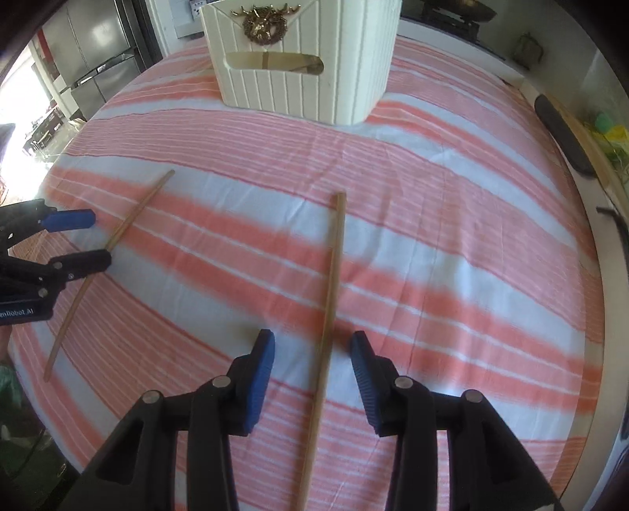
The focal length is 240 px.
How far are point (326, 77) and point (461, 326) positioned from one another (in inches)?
7.78

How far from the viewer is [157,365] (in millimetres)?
116

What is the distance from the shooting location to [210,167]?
167 millimetres

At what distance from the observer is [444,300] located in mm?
130

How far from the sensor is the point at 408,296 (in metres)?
0.132

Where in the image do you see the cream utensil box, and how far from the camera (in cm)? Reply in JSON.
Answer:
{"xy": [307, 75], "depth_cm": 14.2}

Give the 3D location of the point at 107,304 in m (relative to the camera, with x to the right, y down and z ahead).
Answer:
(-0.148, 0.024, 0.129)

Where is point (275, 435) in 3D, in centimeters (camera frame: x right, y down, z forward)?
(-1.9, 8.7, 10.6)

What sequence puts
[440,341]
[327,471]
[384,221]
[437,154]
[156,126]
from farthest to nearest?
[156,126]
[437,154]
[384,221]
[440,341]
[327,471]

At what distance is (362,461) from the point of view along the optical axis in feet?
0.326

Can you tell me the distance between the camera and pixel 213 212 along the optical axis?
0.152 meters

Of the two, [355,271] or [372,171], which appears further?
[372,171]

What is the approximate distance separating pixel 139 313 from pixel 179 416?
0.096m

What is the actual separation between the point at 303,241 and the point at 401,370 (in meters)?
0.094

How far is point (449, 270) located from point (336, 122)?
15.0 cm

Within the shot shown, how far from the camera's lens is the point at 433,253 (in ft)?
0.462

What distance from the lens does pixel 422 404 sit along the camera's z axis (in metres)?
0.064

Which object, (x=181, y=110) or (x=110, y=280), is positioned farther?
(x=181, y=110)
